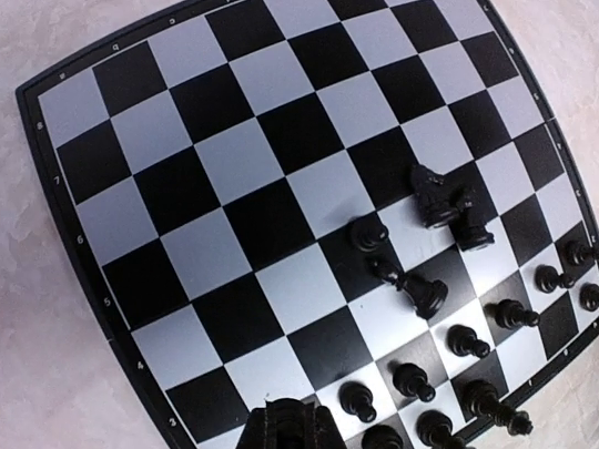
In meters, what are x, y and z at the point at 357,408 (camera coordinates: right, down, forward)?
(0.026, 0.081, 0.160)

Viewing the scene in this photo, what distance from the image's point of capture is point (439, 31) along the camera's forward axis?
0.20 metres

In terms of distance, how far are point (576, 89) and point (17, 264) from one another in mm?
380

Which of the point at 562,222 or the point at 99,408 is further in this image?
the point at 562,222

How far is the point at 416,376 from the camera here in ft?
0.56

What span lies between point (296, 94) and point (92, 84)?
10.2 centimetres

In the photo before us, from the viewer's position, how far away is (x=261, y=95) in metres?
0.18

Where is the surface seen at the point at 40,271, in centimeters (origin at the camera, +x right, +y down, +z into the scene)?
(-13.6, 2.4, 17.4)

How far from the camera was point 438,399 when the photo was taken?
180mm

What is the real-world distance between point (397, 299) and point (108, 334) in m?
0.14

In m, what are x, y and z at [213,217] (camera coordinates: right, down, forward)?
(-0.038, -0.003, 0.172)

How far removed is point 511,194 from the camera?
0.19m

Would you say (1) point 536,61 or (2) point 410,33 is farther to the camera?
(1) point 536,61

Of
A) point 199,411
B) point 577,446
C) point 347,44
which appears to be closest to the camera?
point 199,411

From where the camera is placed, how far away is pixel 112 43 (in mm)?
170

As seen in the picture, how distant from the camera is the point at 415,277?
0.595 ft

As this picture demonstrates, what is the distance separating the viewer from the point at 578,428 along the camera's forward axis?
0.21m

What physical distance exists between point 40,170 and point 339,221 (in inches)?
5.85

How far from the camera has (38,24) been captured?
7.09 inches

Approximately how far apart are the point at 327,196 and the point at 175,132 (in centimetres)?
7.6

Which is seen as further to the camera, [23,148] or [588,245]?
[588,245]

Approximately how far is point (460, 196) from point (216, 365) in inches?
5.58

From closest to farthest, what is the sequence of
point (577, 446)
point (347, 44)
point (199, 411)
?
point (199, 411), point (347, 44), point (577, 446)
